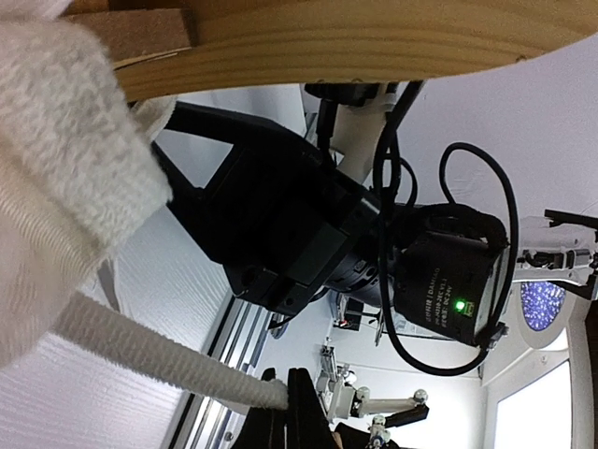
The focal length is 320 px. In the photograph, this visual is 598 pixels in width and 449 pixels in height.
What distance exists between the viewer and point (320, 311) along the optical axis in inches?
26.67

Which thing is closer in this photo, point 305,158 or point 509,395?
point 305,158

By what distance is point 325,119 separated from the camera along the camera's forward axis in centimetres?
15.3

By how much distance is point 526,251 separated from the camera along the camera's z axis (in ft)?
0.759

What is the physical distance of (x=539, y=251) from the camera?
0.757 ft

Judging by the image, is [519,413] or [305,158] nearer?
[305,158]

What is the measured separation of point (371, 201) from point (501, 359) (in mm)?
4203

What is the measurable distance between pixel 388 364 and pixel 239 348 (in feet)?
11.431

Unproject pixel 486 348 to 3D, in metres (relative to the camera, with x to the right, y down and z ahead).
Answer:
(0.103, 0.067, 0.135)

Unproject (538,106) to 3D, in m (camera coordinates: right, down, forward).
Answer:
(0.382, -0.173, 0.362)

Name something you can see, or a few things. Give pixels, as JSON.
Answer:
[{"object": "tie", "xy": [159, 351]}]

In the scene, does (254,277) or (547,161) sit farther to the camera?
(547,161)

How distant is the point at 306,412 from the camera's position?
0.067 metres

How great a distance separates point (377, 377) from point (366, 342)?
1.413ft

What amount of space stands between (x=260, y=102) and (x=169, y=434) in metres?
0.330

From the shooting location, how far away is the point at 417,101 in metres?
0.434

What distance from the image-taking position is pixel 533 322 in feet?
7.823

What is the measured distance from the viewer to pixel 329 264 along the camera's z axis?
0.125m
